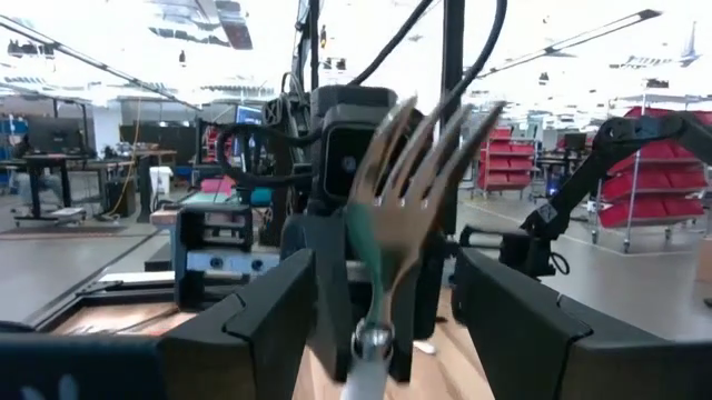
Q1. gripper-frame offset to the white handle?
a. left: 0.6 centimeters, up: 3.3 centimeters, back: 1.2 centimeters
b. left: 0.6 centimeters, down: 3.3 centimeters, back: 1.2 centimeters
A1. b

